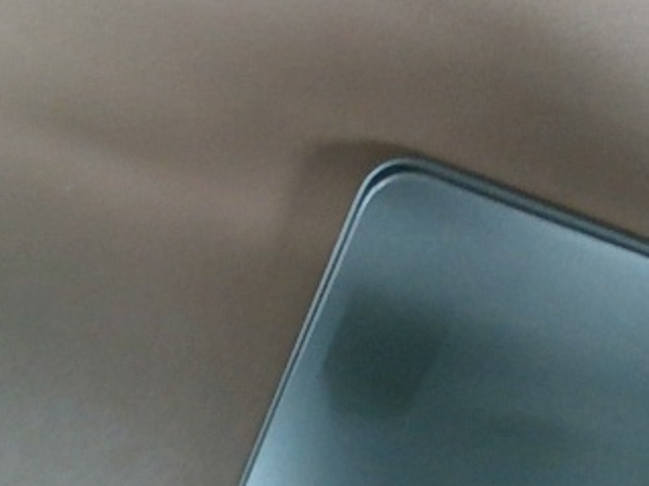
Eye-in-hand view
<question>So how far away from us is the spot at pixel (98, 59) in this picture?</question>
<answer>Approx. 15.7 centimeters</answer>
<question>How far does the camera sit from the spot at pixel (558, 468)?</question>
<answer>Approx. 19.0 centimeters</answer>
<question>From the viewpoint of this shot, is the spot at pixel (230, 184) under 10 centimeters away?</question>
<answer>No</answer>
